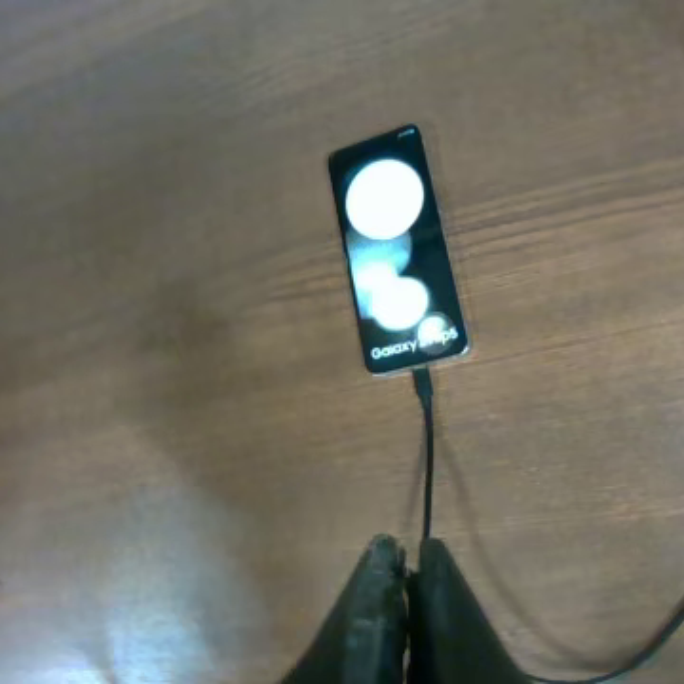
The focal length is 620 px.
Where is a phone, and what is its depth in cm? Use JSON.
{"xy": [394, 246], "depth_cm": 42.3}
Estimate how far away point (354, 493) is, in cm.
40.9
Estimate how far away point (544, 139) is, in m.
0.406
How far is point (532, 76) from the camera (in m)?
0.416
